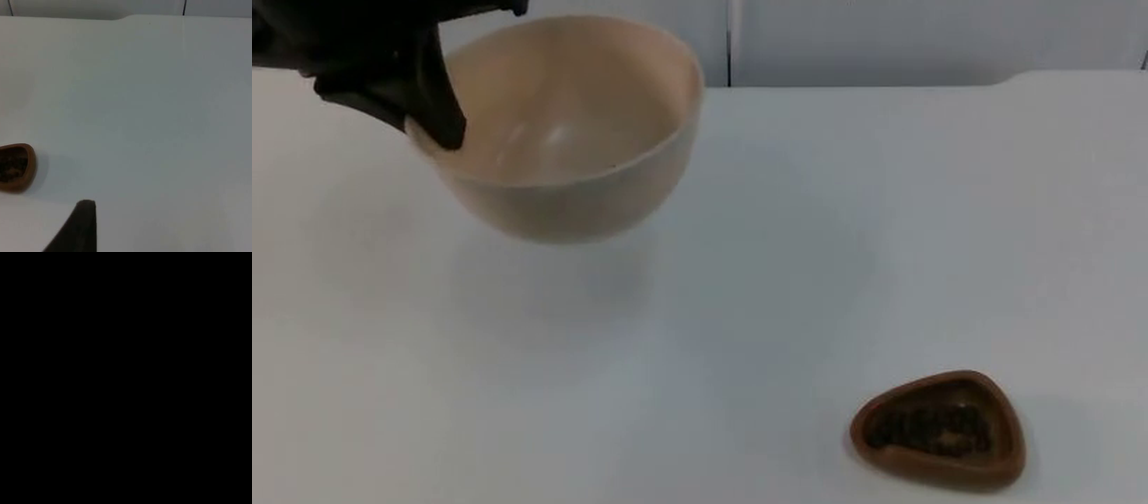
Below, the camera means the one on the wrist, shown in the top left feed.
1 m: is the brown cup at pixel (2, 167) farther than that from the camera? no
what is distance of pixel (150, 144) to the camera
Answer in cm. 49.0 cm
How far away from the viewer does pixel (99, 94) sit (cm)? 56.3 cm
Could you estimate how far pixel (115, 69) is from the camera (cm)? 61.2 cm
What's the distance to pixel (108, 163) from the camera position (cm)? 46.5 cm
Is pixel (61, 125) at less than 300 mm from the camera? no
